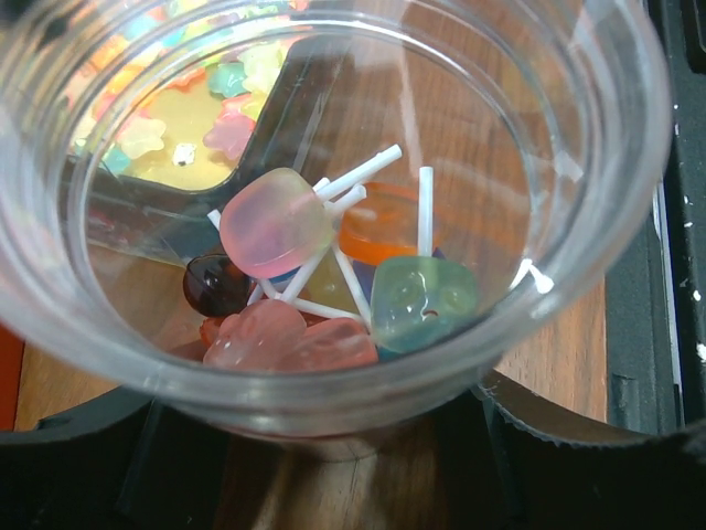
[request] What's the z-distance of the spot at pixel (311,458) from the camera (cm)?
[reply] 13.9 centimetres
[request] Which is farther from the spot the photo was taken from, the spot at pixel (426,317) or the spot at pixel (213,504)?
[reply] The spot at pixel (213,504)
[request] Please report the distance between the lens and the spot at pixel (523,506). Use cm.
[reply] 6.6 centimetres
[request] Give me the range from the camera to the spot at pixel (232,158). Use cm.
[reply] 18.5 centimetres
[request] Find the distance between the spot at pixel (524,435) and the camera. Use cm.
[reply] 6.6 centimetres
